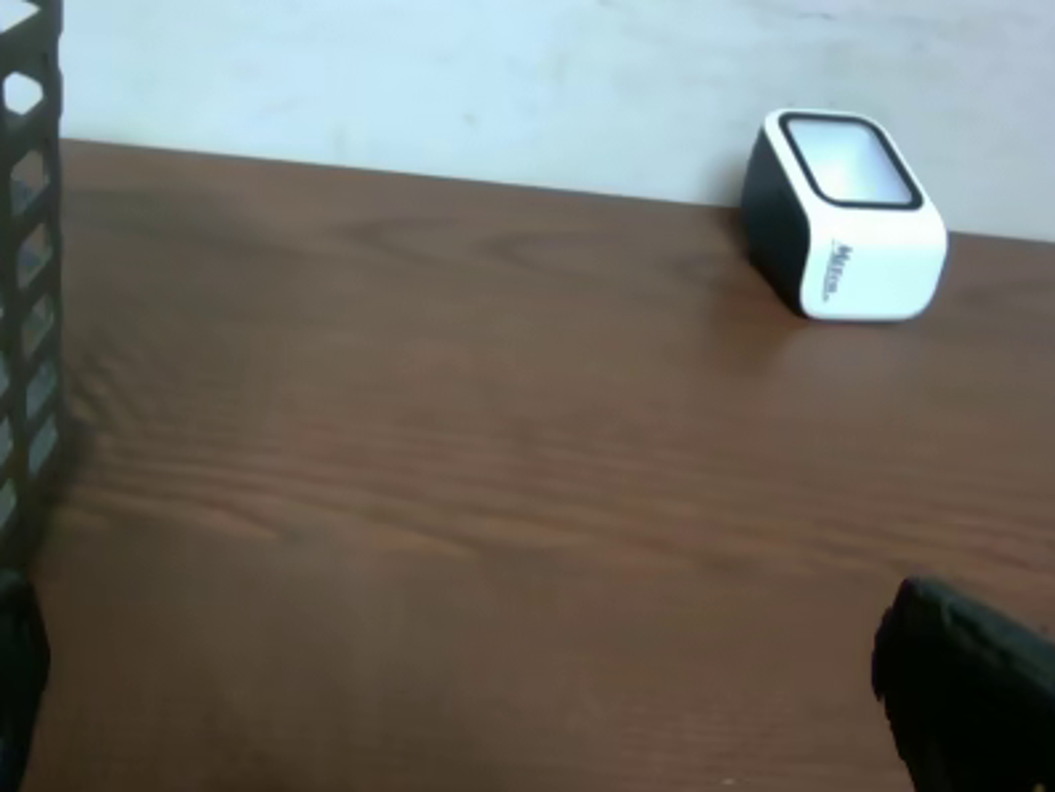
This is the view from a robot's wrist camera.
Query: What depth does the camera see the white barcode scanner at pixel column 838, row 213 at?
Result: Roughly 0.478m.
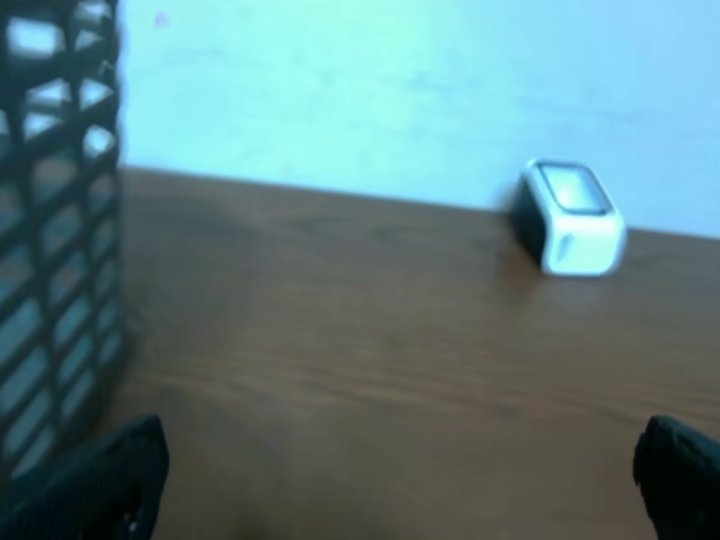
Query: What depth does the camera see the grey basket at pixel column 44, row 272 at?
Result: Roughly 0.184m.
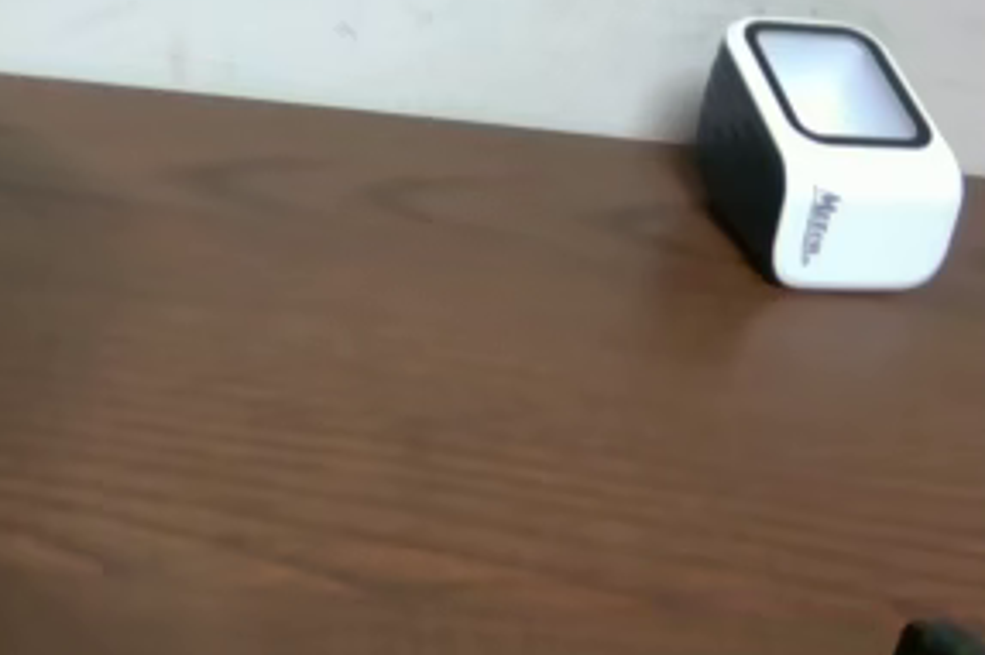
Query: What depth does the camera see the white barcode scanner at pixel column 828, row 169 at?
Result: Roughly 0.473m.
